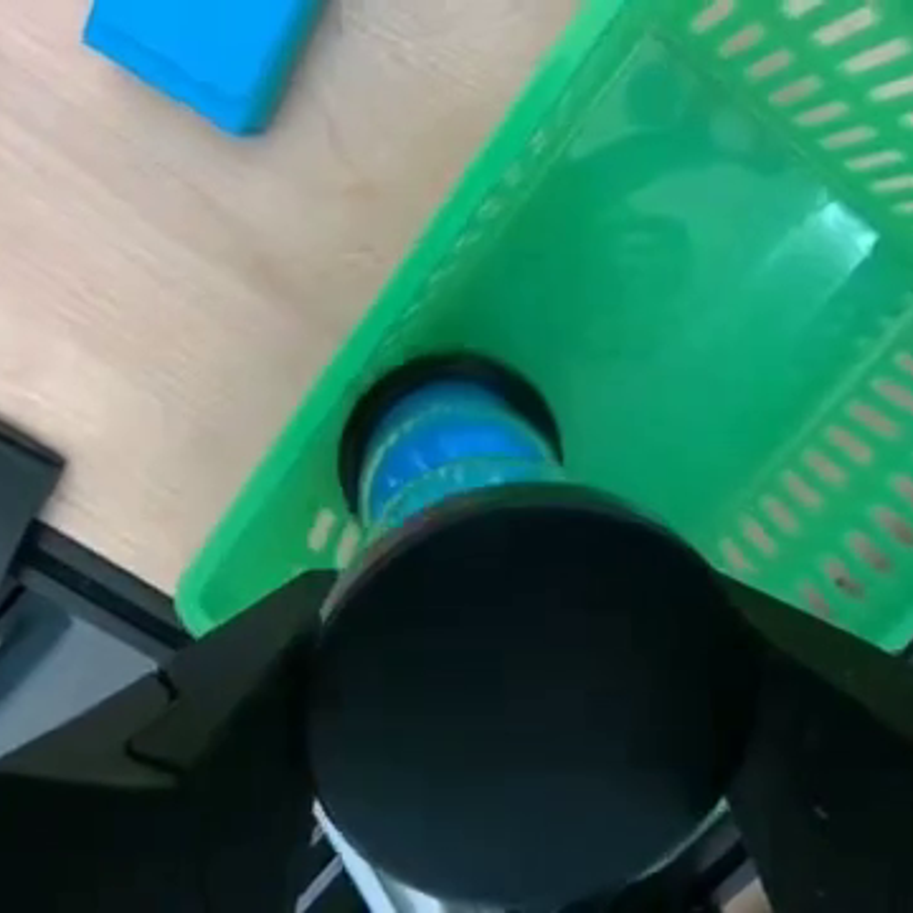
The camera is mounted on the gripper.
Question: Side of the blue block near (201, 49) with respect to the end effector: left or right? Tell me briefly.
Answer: Going by the photo, left.

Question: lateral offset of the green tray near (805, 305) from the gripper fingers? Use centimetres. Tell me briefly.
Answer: Approximately 8 centimeters to the right.

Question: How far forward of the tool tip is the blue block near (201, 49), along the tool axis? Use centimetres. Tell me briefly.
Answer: 8 centimeters ahead.

